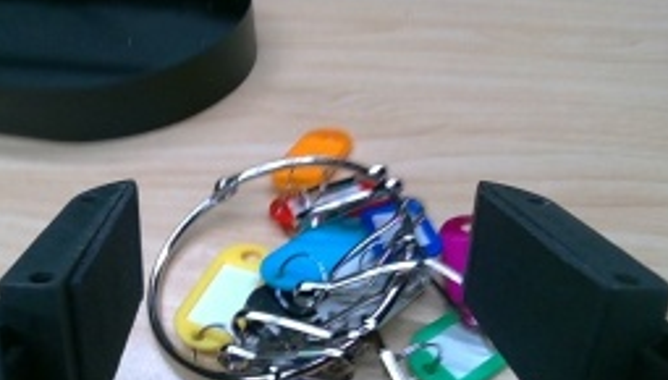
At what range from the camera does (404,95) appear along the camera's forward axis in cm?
27.6

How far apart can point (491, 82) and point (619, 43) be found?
0.08m

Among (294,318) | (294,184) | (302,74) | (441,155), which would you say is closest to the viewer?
(294,318)

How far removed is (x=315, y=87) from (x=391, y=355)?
16.1 centimetres

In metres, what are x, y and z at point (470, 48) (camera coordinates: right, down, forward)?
(0.069, -0.073, 0.310)

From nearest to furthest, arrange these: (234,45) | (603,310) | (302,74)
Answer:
(603,310) → (234,45) → (302,74)

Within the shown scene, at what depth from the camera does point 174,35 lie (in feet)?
1.06

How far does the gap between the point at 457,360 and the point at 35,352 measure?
0.12m

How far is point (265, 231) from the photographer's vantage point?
207 millimetres

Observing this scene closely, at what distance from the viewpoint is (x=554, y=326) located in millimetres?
84

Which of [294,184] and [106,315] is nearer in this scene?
[106,315]

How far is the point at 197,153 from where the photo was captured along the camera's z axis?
24.3cm

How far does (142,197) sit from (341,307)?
10.1cm

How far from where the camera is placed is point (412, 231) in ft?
0.57

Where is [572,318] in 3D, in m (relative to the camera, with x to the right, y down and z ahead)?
(0.031, 0.017, 0.080)

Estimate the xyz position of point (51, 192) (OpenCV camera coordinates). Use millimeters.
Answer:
(-118, 1, 223)

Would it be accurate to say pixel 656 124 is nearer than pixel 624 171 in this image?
No

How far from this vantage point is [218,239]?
0.20 m

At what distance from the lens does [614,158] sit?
241 millimetres

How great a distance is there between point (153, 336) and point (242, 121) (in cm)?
11.8

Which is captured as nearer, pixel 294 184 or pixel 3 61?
pixel 294 184

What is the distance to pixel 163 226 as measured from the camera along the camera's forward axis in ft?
0.69

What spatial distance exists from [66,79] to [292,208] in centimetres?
16.6
